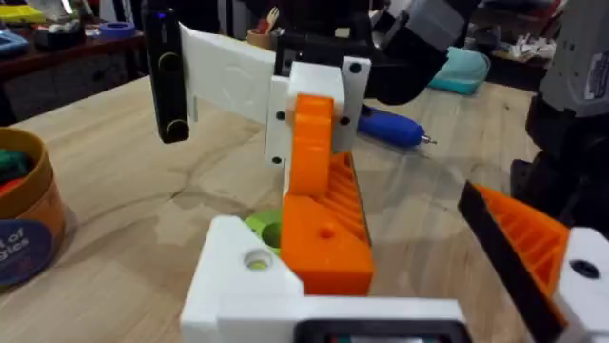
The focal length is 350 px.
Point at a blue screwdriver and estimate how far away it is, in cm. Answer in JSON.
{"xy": [390, 126], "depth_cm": 52.7}
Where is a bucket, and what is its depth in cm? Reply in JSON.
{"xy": [23, 237], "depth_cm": 27.5}
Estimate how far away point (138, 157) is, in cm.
46.0
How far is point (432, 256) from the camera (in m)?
0.365
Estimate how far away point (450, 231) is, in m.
0.398
